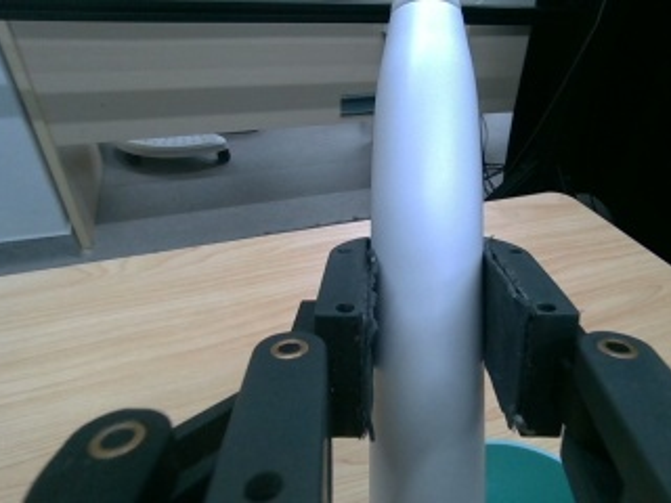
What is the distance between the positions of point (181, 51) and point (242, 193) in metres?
0.552

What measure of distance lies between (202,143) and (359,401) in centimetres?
177.0

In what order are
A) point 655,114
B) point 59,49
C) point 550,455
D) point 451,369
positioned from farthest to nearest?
point 59,49, point 655,114, point 550,455, point 451,369

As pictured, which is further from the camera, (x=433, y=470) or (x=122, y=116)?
(x=122, y=116)

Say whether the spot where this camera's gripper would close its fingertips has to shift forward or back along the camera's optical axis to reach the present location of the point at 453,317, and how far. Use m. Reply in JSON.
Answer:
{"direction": "back", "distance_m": 0.030}

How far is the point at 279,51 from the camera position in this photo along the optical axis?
1.229 metres

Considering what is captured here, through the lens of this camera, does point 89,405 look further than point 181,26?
No

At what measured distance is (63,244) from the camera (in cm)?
134.1

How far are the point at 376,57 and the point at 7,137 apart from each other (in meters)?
0.959

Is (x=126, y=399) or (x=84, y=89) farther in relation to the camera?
(x=84, y=89)

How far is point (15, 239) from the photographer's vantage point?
4.230ft

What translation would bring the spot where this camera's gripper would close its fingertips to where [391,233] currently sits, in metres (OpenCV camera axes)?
(-0.010, -0.010, -0.026)

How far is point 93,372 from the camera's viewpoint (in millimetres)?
306

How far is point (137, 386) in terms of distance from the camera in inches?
11.71

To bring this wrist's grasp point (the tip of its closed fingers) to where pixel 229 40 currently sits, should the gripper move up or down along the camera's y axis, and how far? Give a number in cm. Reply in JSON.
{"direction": "up", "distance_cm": 54.5}

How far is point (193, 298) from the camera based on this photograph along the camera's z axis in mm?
363

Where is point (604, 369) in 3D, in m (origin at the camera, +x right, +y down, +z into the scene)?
(0.037, 0.016, 0.058)

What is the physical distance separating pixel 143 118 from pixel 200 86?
0.551 ft

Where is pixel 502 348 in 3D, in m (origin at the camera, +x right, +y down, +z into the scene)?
(0.029, 0.017, 0.077)

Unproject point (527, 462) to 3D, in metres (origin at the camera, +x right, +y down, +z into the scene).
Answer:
(0.069, 0.076, 0.158)

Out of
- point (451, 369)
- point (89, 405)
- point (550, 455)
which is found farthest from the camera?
point (89, 405)

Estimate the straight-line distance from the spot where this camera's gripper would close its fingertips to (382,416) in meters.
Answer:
0.037

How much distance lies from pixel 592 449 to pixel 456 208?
0.146 feet

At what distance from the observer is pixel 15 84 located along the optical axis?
1.094 metres

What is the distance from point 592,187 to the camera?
1182 millimetres

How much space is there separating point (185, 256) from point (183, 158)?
1536 mm

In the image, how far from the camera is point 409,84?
3.37 inches
